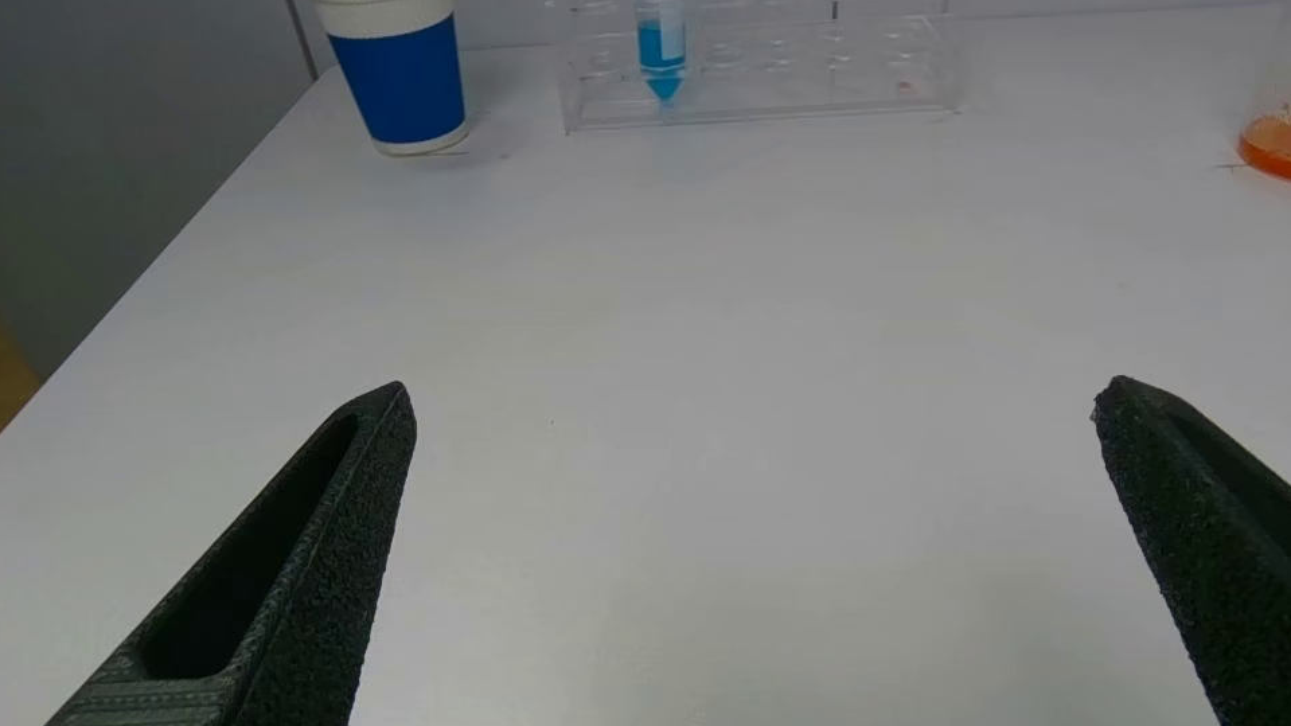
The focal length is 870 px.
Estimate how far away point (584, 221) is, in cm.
44.3
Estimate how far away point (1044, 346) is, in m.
0.342
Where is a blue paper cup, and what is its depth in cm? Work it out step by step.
Pixel: (392, 26)
Edges: (343, 68), (456, 46)
Span in the image = sqrt((456 - 343)^2 + (68 - 46)^2) = 115 px
Physical span ≈ 6.5 cm
Distance = focal length * physical span / span in the image = 870 * 6.5 / 115 = 49.2 cm
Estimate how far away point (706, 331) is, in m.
0.365
